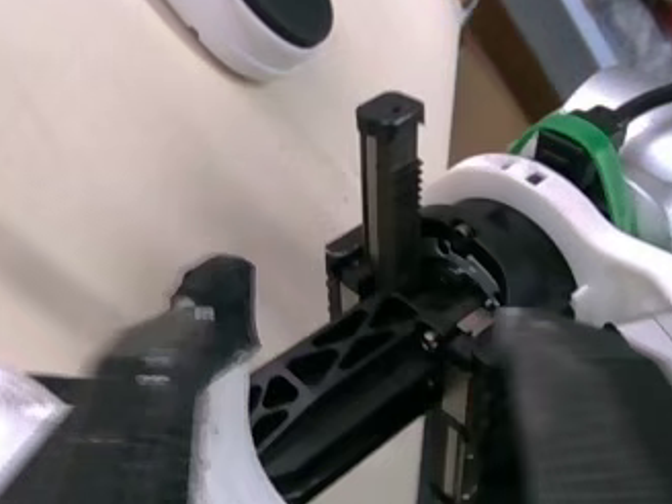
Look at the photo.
(1) The surface at 93,193 further away than the surface at 253,433? True or false?
Solution: true
(2) Along the camera's viewing axis, how much farther is the surface at 253,398 than the surface at 105,457?
Solution: The gap is 11.1 cm.
(3) In this image, is the surface at 457,488 over 11 cm away from the camera? True or false?
Solution: true
(4) Let me check the distance from the surface at 93,193 to the surface at 121,388.
Solution: roughly 13.3 cm
(5) Which of these is closer to the viewer: the surface at 121,388 or the surface at 111,296?
Solution: Going with the surface at 121,388.
(6) Let me check the distance from the surface at 253,398 to the surface at 253,433.
Solution: 0.9 cm or so.
(7) What distance separates the surface at 105,457 from the surface at 457,488?
Solution: Estimated: 16.0 cm.
